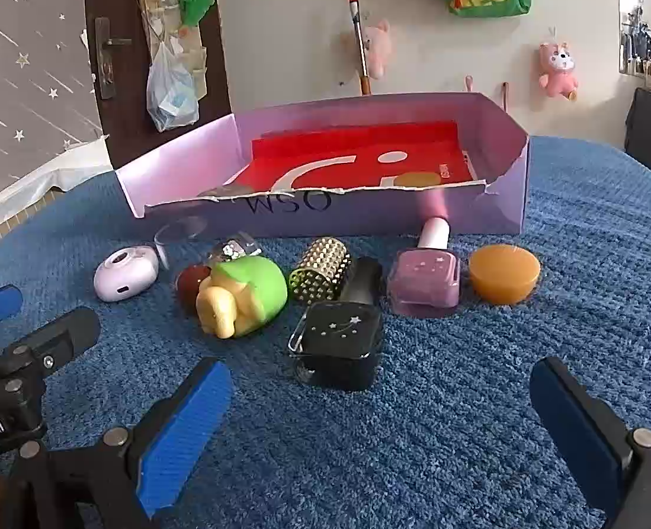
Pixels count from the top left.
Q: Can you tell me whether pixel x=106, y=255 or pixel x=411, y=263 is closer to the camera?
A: pixel x=411, y=263
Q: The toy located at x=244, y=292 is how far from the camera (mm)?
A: 167
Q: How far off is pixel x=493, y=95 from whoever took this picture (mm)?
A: 1234
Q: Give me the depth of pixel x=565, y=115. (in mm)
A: 1175
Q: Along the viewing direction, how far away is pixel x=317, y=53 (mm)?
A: 1333
